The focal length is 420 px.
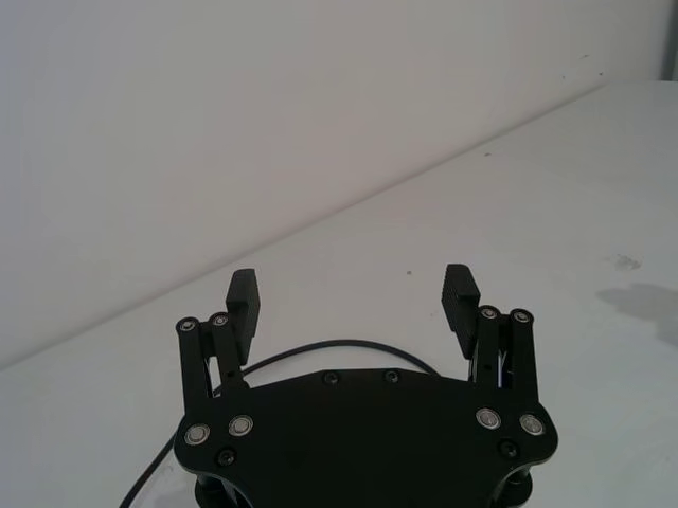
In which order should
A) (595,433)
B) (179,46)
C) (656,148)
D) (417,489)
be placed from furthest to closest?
(656,148) > (179,46) > (595,433) > (417,489)

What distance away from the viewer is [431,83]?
0.592 m

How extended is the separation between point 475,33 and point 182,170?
446 mm

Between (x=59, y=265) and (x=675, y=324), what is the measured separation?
1.851 ft

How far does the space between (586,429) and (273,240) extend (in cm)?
39.1

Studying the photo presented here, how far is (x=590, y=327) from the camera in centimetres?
34.2

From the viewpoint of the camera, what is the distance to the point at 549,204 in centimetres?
50.3

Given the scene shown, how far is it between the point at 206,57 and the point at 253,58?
0.052 metres

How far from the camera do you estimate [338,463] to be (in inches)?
3.72

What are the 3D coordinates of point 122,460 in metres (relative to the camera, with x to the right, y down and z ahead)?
(-0.178, 0.170, 0.341)

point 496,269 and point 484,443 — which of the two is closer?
point 484,443

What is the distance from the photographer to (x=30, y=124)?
1.162 ft

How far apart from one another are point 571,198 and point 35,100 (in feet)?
1.857

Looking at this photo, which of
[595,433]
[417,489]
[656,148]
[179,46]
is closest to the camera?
[417,489]

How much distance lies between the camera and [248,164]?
18.87 inches

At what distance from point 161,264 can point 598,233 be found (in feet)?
1.590

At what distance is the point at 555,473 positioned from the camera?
0.845 ft

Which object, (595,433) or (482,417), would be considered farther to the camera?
(595,433)

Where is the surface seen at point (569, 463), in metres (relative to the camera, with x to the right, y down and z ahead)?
(0.146, 0.131, 0.261)

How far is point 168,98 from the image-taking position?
1.339ft

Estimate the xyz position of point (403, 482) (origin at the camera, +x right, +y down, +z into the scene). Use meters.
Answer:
(0.014, 0.050, 0.091)

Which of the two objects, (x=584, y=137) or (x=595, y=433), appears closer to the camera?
(x=595, y=433)

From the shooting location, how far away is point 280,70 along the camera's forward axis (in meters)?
0.465
